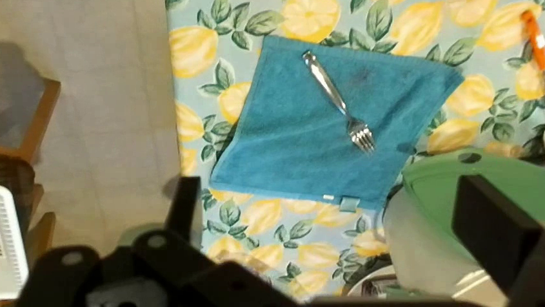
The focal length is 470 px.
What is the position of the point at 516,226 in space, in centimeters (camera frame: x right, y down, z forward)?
(6.5, 1.9, 13.1)

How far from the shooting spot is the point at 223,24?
1.982 feet

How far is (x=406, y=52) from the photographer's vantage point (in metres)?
0.68

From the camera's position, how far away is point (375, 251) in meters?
0.94

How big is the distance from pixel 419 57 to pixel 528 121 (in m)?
0.25

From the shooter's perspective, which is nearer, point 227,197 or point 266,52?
point 266,52

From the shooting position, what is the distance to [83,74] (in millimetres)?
1416

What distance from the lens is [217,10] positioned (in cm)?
59.3

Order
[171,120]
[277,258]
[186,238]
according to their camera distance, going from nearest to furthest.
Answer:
[186,238], [277,258], [171,120]

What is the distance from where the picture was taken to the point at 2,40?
4.292ft

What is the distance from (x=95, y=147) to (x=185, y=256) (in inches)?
62.34

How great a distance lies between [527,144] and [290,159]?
406 millimetres

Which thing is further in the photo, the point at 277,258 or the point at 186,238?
the point at 277,258

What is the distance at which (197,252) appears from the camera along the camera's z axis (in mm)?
111

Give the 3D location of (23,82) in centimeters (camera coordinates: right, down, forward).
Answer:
(-76.1, -21.7, 139.5)

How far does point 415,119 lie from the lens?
29.36 inches

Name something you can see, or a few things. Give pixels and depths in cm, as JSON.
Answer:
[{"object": "silver fork", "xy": [322, 81], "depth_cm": 66.6}, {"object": "orange-handled turner", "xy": [534, 41], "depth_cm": 69.5}, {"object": "blue towel", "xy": [291, 151], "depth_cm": 74.4}]

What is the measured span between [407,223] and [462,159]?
141 millimetres
